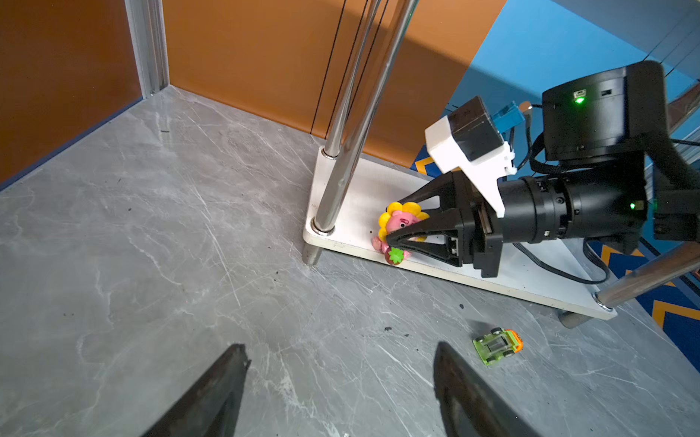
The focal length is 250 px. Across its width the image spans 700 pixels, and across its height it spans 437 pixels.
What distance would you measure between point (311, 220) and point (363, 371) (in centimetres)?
16.7

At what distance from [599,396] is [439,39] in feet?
1.981

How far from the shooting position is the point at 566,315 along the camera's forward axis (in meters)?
0.446

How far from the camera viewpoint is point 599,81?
195mm

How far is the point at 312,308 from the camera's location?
0.987 ft

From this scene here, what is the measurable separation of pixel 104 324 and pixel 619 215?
0.450 m

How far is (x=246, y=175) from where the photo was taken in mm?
408

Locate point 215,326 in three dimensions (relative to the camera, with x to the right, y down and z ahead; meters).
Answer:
(-0.137, 0.103, 0.251)

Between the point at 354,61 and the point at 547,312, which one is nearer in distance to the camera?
the point at 354,61

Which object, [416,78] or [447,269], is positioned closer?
[447,269]

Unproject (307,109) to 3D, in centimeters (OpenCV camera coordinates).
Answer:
(-10.1, -23.8, 57.7)

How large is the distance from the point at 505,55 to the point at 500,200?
0.457 metres

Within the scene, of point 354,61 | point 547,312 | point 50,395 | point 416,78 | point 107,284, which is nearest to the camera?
point 50,395

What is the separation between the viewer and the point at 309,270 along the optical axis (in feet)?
1.099

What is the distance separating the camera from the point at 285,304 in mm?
292

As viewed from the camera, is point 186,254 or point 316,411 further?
point 186,254

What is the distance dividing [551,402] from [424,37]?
0.584 m

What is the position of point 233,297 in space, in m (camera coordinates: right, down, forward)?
(-0.130, 0.082, 0.275)

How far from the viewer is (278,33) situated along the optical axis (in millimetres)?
481

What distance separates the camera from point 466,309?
391 millimetres

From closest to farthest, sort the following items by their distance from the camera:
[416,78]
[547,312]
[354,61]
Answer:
[354,61] < [547,312] < [416,78]

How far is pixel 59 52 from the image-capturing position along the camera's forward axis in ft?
1.055

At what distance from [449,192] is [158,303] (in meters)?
0.315
